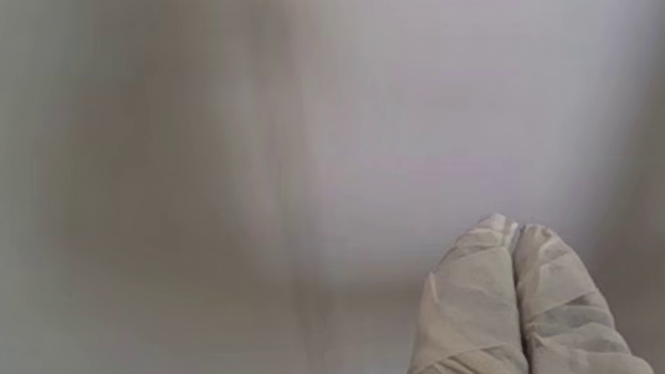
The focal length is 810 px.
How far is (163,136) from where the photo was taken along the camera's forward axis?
0.591 metres

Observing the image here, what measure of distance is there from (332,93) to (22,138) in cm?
21.4

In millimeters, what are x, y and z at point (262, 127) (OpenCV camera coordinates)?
(-46, -40, 583)

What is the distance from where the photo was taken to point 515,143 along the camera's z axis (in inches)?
22.87

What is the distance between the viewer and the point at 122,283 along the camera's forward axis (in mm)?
685

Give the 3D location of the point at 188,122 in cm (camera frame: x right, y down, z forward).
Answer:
(-9.6, -4.2, 58.3)

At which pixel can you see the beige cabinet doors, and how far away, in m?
[18,211], 0.638 m

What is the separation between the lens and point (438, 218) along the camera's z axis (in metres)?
0.628

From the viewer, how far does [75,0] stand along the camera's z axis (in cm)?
53.0

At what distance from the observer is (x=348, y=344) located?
2.380 feet

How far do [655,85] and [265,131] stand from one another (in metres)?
0.269

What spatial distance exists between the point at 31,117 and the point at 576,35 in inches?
14.31

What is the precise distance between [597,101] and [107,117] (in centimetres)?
33.2

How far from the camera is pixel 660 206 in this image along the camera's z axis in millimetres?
611

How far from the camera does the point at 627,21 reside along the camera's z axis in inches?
20.40

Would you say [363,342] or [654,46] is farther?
[363,342]
